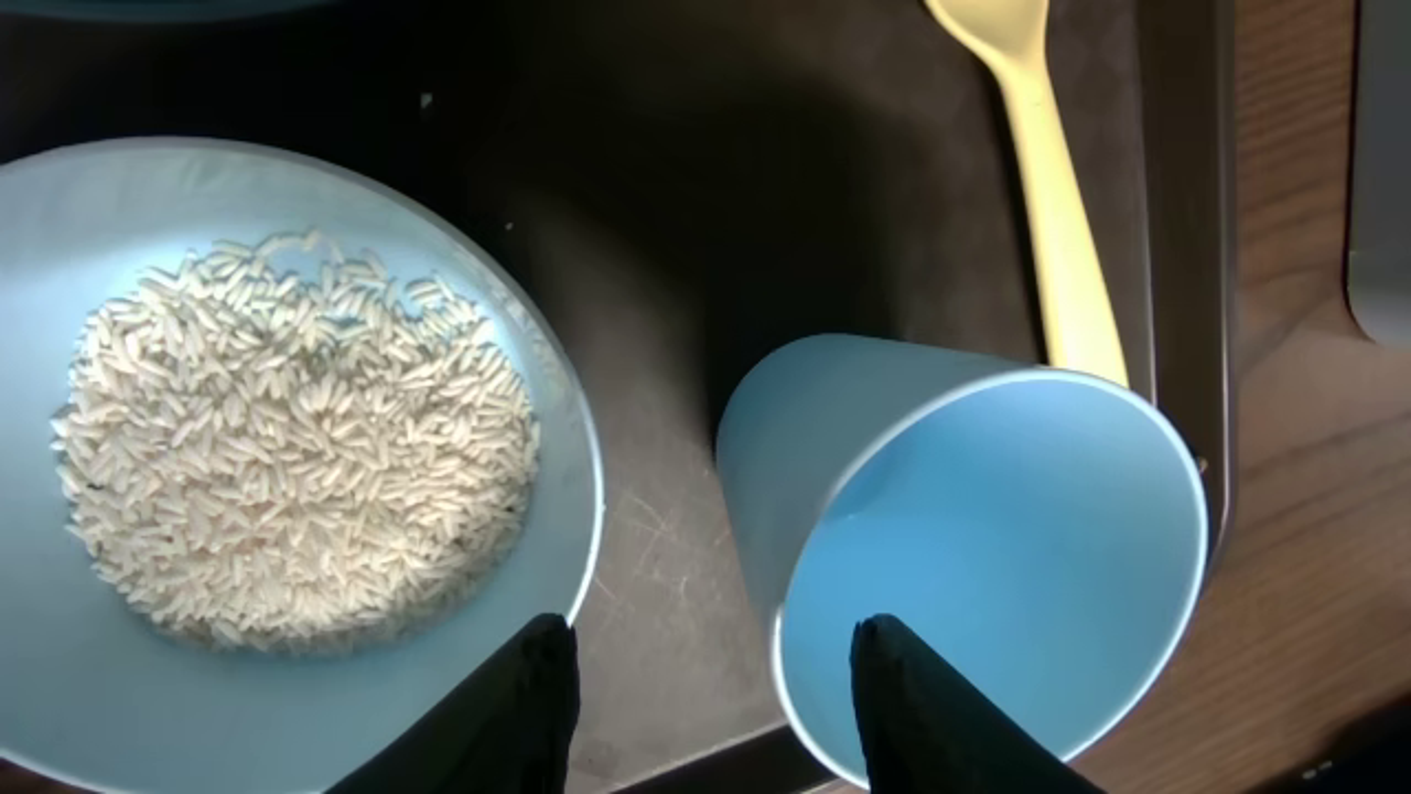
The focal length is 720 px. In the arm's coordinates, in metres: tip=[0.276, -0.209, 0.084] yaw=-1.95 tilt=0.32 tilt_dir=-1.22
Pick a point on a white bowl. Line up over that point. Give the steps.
White bowl: at (567, 519)
Where the gripper would land: (619, 444)
Offset right in the image: about -0.014 m
Offset up in the image: about -0.005 m
Image right, in the arm's axes = (cos(yaw), sin(yaw)) = (cos(-1.95), sin(-1.95)) = (-0.370, -0.929)
Image up, in the arm's axes = (-sin(yaw), cos(yaw)) = (0.929, -0.370)
Move = offset right * image right + offset up * image up = -0.014 * (-0.370, -0.929) + (-0.005) * (0.929, -0.370) = (0.001, 0.015) m
New position = tip + move = (0.276, -0.209) + (0.001, 0.015) = (0.277, -0.194) m
Distance to move = sqrt(0.001^2 + 0.015^2) = 0.015 m
Lined up before moving (within 0.02 m)? 0.015 < 0.02, so yes
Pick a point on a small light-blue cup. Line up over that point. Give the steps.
Small light-blue cup: at (993, 554)
Where the gripper would land: (619, 444)
Offset right in the image: about 0.078 m
Offset up in the image: about -0.016 m
Image right, in the arm's axes = (cos(yaw), sin(yaw)) = (cos(-1.95), sin(-1.95)) = (-0.370, -0.929)
Image up, in the arm's axes = (-sin(yaw), cos(yaw)) = (0.929, -0.370)
Move = offset right * image right + offset up * image up = 0.078 * (-0.370, -0.929) + (-0.016) * (0.929, -0.370) = (-0.044, -0.067) m
New position = tip + move = (0.276, -0.209) + (-0.044, -0.067) = (0.232, -0.276) m
Distance to move = sqrt((-0.044)^2 + (-0.067)^2) = 0.080 m
Lined up before moving (within 0.02 m)? 0.080 >= 0.02, so no
